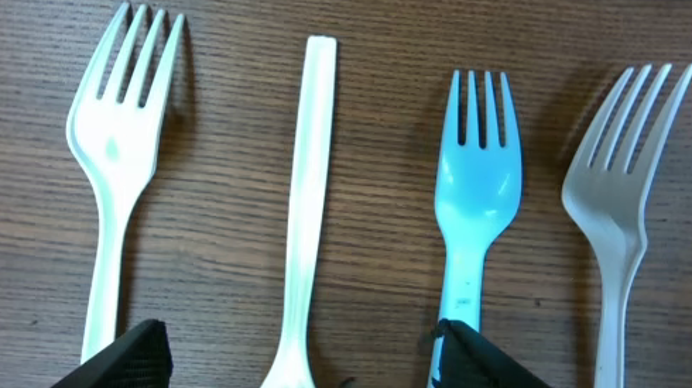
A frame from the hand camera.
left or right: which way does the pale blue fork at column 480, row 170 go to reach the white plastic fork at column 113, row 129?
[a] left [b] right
[a] left
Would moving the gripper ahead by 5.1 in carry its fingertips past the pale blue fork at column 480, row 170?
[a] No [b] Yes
[b] Yes
